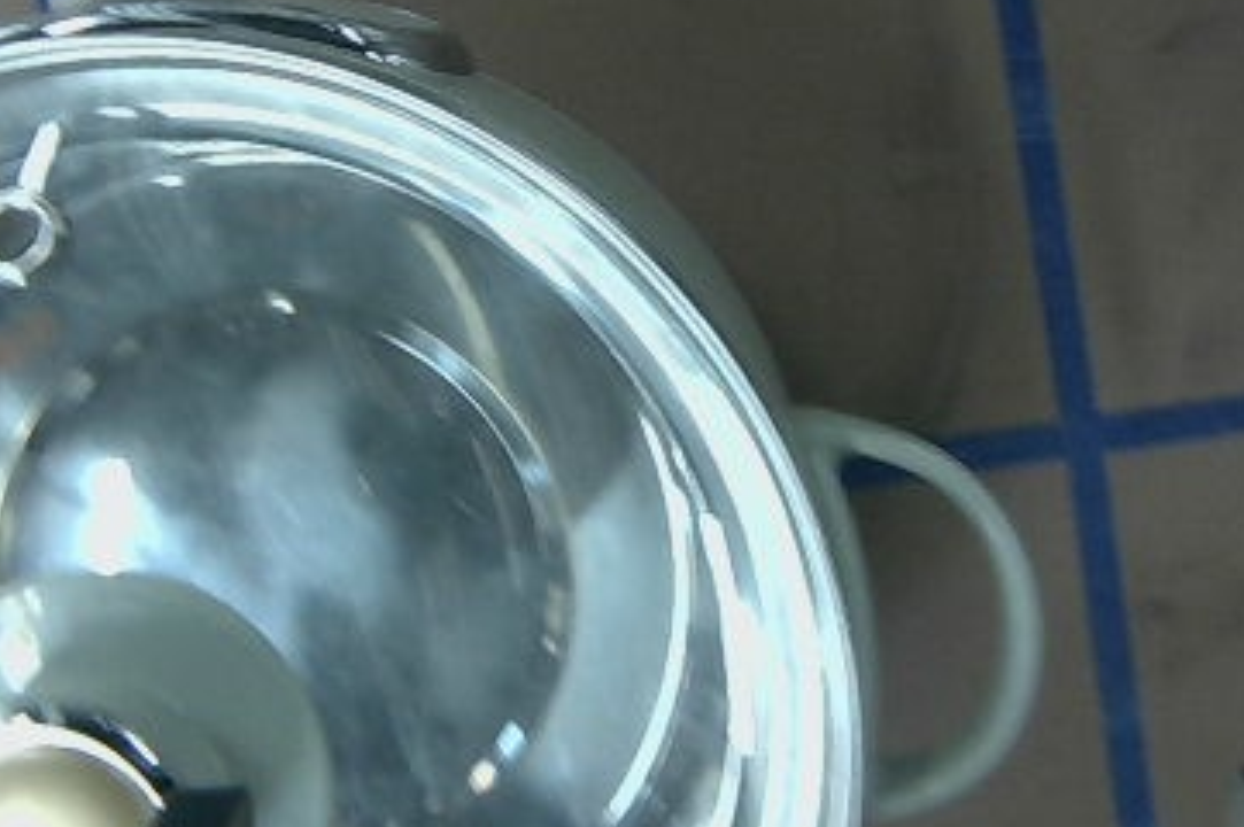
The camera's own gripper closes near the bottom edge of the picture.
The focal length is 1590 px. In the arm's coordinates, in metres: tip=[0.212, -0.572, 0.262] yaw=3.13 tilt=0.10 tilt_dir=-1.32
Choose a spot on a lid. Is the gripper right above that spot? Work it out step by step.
Lid: pixel (215, 315)
Where the gripper would land: (689, 448)
Error right in the image ~ -0.099 m
Error up in the image ~ 0.041 m
Image right, in the arm's axes = (cos(yaw), sin(yaw)) = (cos(3.13), sin(3.13)) = (-1.000, 0.012)
Image up, in the arm's axes = (-sin(yaw), cos(yaw)) = (-0.012, -1.000)
Move = error right * image right + error up * image up = -0.099 * (-1.000, 0.012) + 0.041 * (-0.012, -1.000) = (0.099, -0.042) m
Target = tip + move = (0.212, -0.572) + (0.099, -0.042) = (0.311, -0.614) m
Distance to move = sqrt(0.099**2 + (-0.042)**2) = 0.108 m
Lined up (within 0.02 m)? 0.108 >= 0.02, so no
